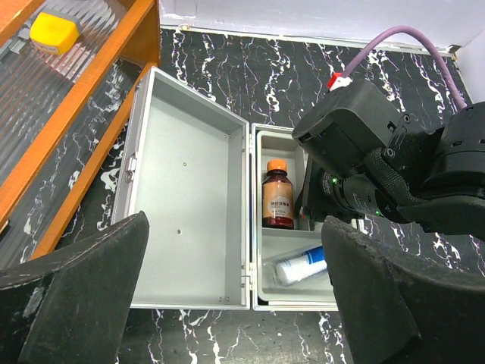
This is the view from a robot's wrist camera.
Give me the side offset to the white bottle at x=311, y=263, measured from the fingertips.
Right 3.8 inches.
how far is the yellow block at x=54, y=30 off the gripper centerline, left or right?
Left 8.7 inches.
What is the lateral distance, with direction, from the gripper tips to the brown bottle at x=276, y=185?
Right 2.1 inches.
